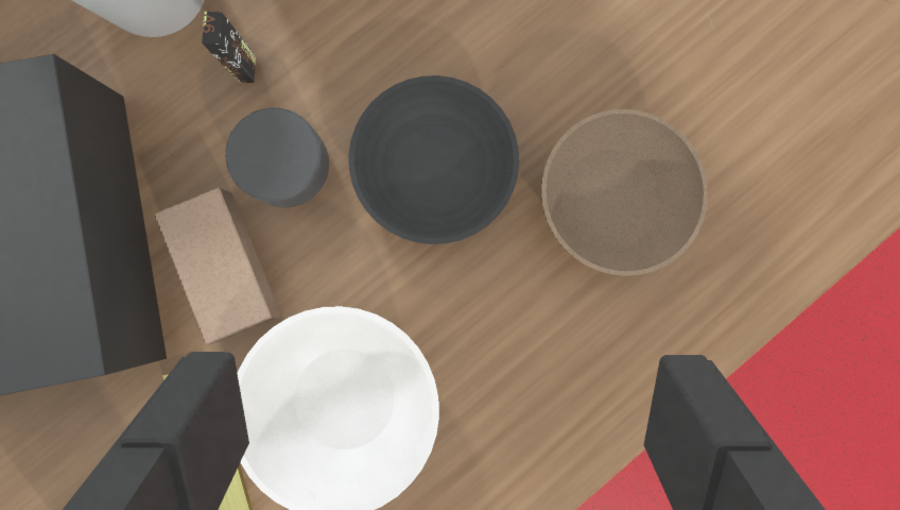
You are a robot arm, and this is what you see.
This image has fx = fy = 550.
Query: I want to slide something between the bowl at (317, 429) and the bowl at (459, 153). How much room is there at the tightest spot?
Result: 1.7in
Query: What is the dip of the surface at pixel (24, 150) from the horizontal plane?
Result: 0°
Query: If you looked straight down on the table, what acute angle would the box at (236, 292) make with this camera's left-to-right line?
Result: 67°
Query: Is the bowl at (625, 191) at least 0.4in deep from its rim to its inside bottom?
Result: yep
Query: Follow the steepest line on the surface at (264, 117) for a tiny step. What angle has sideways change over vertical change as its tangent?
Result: 90°
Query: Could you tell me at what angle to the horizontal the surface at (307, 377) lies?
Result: 1°
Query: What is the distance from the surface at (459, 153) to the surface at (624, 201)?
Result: 3.8in
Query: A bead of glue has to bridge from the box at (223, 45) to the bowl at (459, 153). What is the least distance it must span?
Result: 2.6in
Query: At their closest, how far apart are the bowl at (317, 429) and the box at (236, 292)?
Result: 0.4in
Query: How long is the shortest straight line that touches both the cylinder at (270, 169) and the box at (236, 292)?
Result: 0.4in
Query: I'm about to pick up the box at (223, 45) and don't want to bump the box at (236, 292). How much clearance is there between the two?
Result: 2.5in
